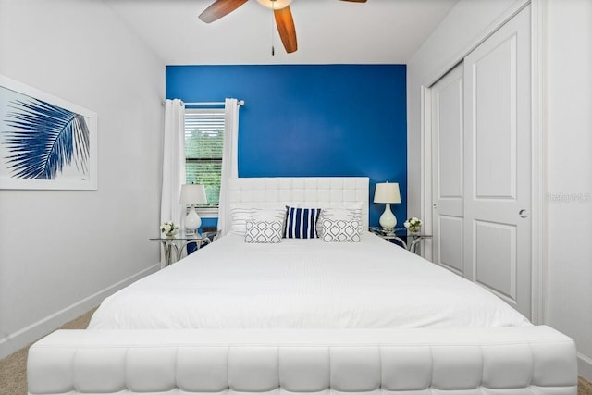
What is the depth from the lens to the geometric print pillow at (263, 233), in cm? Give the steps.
Opposite edges: (245, 231), (282, 231)
True size across the line of sight ~ 34.2 cm
Apparent size = 282 - 245 = 37 px
Focal length ~ 310 px
Distance from the camera = focal length * true size / apparent size = 310 * 34.2 / 37 = 286.5 cm
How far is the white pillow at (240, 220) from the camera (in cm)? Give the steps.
Opposite edges: (241, 203), (241, 235)
True size across the line of sight ~ 34.1 cm
Apparent size = 235 - 203 = 32 px
Distance from the camera = focal length * true size / apparent size = 310 * 34.1 / 32 = 330.3 cm
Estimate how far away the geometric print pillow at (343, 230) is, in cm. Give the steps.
Opposite edges: (322, 230), (360, 230)
True size across the line of sight ~ 35.6 cm
Apparent size = 360 - 322 = 38 px
Distance from the camera = focal length * true size / apparent size = 310 * 35.6 / 38 = 290.4 cm
